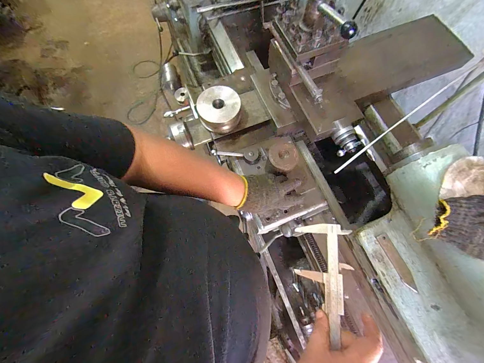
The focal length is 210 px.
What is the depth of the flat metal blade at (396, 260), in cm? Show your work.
Edges: (380, 234), (417, 293)
Real size: about 16.4 cm
Size in the image = sqrt((417 - 380)^2 + (293 - 234)^2) = 70 px
Distance = focal length * real size / size in the image = 210 * 16.4 / 70 = 49.2 cm
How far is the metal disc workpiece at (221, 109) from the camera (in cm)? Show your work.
Edges: (219, 85), (219, 134)
Real size: about 14.7 cm
Size in the image = 134 - 85 = 49 px
Distance = focal length * real size / size in the image = 210 * 14.7 / 49 = 63.0 cm
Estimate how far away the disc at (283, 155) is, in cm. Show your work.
Edges: (283, 142), (283, 173)
Real size: about 7.7 cm
Size in the image = 173 - 142 = 31 px
Distance = focal length * real size / size in the image = 210 * 7.7 / 31 = 52.2 cm
